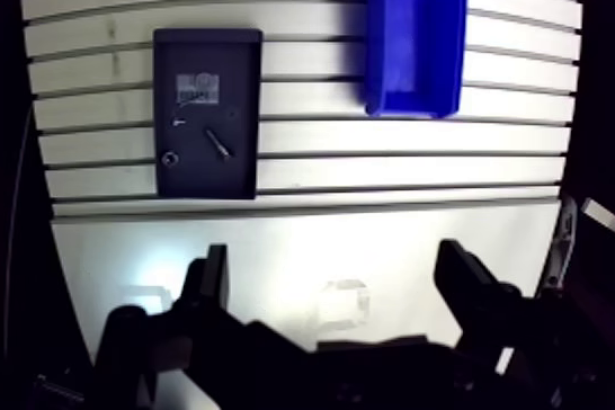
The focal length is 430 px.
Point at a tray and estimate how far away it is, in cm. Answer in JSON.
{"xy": [238, 178], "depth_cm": 55.6}
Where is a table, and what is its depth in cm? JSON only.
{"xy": [403, 167], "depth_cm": 56.6}
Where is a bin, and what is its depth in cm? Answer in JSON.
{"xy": [416, 103], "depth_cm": 50.7}
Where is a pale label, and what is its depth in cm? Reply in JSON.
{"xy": [196, 91], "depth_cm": 51.1}
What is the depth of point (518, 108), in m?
0.54
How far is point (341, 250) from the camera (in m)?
0.60
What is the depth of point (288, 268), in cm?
60.7
